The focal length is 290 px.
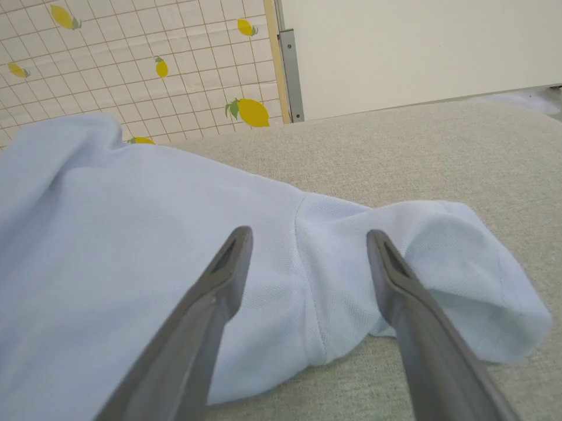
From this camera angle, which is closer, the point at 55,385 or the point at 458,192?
the point at 55,385

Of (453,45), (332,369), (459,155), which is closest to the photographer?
(332,369)

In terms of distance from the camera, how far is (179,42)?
0.71 metres

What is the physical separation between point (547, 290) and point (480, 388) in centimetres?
13.6

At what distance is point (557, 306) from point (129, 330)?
224 mm

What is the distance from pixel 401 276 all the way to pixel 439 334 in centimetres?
2.0

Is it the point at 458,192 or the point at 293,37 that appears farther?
the point at 293,37

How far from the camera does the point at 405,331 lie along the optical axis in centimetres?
7.2

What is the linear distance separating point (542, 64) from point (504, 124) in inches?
39.53

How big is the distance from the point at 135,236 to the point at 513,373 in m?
0.23

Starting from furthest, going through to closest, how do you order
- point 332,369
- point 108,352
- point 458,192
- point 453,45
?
point 453,45 > point 458,192 > point 108,352 > point 332,369

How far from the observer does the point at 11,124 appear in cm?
82.3

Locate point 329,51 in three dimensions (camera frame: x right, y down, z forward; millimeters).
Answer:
(153, -497, 880)

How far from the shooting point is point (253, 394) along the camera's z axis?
124mm

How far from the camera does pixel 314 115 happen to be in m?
1.00

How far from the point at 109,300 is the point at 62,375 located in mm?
41

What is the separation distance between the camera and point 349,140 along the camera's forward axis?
0.944ft

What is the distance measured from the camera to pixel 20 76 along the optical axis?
2.439 feet

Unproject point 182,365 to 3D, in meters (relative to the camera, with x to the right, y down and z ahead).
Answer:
(-0.021, 0.033, 0.062)

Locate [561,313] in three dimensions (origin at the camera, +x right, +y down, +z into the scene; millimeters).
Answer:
(142, 52, 132)

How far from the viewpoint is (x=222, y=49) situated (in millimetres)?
723

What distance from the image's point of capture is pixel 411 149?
10.32 inches

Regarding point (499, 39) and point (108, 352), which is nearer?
point (108, 352)
